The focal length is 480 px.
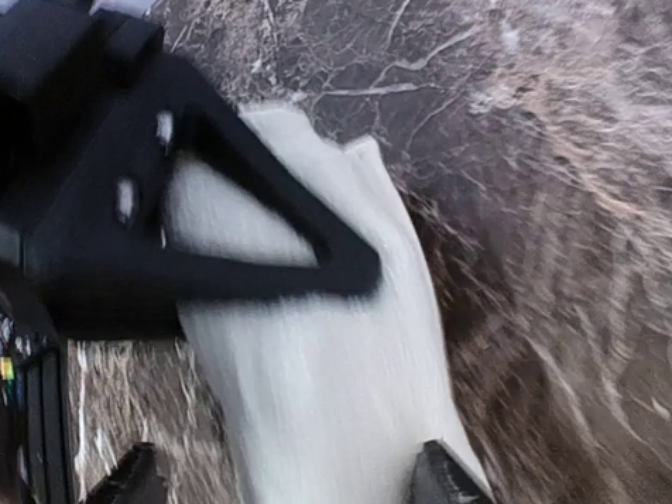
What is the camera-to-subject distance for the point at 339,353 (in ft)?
0.345

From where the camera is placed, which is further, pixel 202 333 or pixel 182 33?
pixel 182 33

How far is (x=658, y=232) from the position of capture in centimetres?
11.3

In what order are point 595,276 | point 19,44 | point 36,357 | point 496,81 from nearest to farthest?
point 19,44, point 595,276, point 496,81, point 36,357

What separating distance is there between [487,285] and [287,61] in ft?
0.485

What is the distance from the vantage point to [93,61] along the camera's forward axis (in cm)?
8.1

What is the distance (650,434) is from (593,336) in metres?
0.031

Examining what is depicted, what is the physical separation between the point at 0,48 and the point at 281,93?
157 mm

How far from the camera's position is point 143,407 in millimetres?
213

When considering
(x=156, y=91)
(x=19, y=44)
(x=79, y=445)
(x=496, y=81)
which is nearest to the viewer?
(x=19, y=44)

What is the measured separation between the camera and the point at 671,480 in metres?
0.094

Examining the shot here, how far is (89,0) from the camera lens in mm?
83

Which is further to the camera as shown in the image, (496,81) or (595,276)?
(496,81)

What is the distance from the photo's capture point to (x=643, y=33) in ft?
0.412

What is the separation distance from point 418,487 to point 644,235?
0.290 ft

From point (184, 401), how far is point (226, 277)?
13.1 cm

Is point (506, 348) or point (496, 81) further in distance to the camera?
point (496, 81)

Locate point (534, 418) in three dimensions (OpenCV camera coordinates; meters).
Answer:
(0.055, 0.046, 0.120)

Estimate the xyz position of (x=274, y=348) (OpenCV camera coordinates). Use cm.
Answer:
(-1.3, 2.1, 10.1)

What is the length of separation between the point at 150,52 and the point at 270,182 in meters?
0.038

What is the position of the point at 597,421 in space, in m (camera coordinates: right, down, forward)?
(0.070, 0.045, 0.110)

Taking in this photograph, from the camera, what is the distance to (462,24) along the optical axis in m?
0.168

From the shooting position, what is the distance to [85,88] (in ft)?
0.266
